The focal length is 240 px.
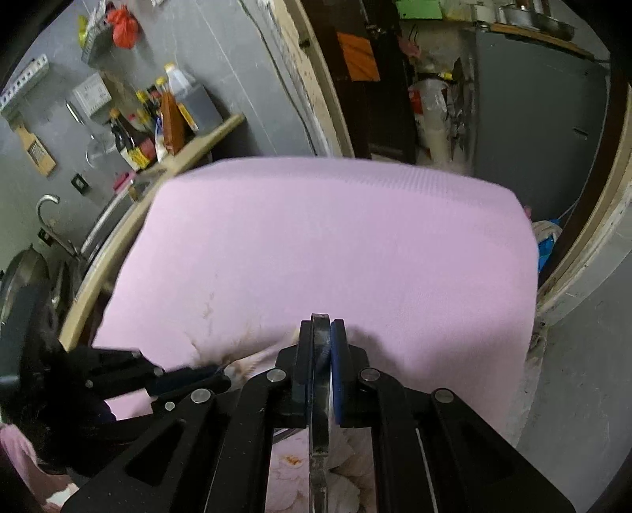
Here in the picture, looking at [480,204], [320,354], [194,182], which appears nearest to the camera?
[320,354]

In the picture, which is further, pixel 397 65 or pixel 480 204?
pixel 397 65

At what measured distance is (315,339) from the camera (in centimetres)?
11.2

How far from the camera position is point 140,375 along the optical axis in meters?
0.12

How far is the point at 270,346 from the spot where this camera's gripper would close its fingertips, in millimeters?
60

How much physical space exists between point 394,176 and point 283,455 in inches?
9.52

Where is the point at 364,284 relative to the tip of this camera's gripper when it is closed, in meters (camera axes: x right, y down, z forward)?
(0.032, -0.024, 0.040)

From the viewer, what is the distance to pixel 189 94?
1.428 ft

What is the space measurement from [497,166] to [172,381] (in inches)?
39.40

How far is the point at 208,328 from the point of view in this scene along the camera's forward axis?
0.20m

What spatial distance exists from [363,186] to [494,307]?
14.8 cm

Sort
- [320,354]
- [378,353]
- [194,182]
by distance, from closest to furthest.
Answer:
[320,354] → [378,353] → [194,182]

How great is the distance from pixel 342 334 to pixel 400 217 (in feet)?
0.38

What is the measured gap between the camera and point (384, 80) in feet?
3.03

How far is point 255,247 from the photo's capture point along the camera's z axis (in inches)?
8.79

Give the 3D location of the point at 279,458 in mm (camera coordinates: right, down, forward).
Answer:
(-25, 127, 122)

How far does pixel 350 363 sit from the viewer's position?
86 millimetres

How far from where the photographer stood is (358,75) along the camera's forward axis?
3.103ft

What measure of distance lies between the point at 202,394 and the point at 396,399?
0.06 m

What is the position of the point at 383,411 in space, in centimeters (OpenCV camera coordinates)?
(2.0, 4.4, 6.1)

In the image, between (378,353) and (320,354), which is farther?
(378,353)

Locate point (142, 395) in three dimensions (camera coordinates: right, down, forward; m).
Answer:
(-0.185, 0.137, 0.179)

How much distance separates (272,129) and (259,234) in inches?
18.72

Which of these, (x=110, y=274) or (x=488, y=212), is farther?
(x=110, y=274)

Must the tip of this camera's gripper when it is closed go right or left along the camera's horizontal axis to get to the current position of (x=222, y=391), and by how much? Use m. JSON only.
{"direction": "left", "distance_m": 0.066}

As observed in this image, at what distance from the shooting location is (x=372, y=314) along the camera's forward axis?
156 millimetres

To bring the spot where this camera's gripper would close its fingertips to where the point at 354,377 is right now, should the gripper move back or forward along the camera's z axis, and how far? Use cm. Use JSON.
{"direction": "back", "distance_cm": 5.0}
